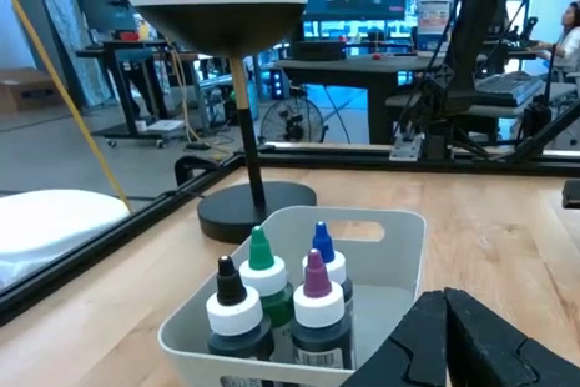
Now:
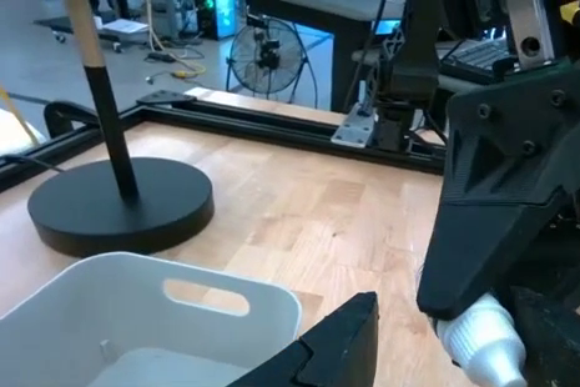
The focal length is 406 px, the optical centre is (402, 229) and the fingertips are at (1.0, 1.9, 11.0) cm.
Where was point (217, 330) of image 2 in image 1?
[362, 256]
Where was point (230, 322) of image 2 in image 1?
[371, 248]
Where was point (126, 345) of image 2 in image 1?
[299, 278]
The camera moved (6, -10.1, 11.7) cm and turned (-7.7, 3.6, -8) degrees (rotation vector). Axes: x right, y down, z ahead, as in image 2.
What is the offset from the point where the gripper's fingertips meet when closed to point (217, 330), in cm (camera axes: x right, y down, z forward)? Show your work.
Match in image 1: (362, 256)
Lens distortion: small
Without the rotation = (362, 256) rotated by (7.7, -3.6, 8) degrees = (336, 194)
Disparity in y = 194 - 330 = -136 px
Pixels from centre = 194 - 229 = -35 px
Depth = (focal length * move down - pixels from centre * move ahead) / disparity = (406 * (-10.1) - (-35) * 11.7) / (-136) = (-4100.6 - (-409.5)) / (-136) = -3691.1 / (-136) = 27.1 cm
Right of the camera = (x - centre x) * depth / focal length = (217 - 402) * 27.1 / 406 = -12.3 cm
Down from the camera = (y - centre y) * depth / focal length = (330 - 229) * 27.1 / 406 = 6.7 cm
Offset = (right, down, depth) - fingertips = (-12.3, 6.7, 27.1) - (1.0, 1.9, 11.0) = (-13.3, 4.8, 16.1) cm
If I closed now, would that point be between the fingertips? no
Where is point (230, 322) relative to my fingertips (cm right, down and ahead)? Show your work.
Match in image 1: (371, 248)
Lens distortion: small
Without the rotation = (371, 248) rotated by (7.7, -3.6, 8) degrees = (347, 187)
Disparity in y = 187 - 322 = -135 px
Pixels from centre = 187 - 229 = -42 px
Depth = (focal length * move down - pixels from centre * move ahead) / disparity = (406 * (-10.1) - (-42) * 11.7) / (-135) = (-4100.6 - (-491.4)) / (-135) = -3609.2 / (-135) = 26.7 cm
Right of the camera = (x - centre x) * depth / focal length = (230 - 402) * 26.7 / 406 = -11.3 cm
Down from the camera = (y - centre y) * depth / focal length = (322 - 229) * 26.7 / 406 = 6.1 cm
Offset = (right, down, depth) - fingertips = (-11.3, 6.1, 26.7) - (1.0, 1.9, 11.0) = (-12.3, 4.2, 15.7) cm
If I closed now, would that point be between the fingertips? no
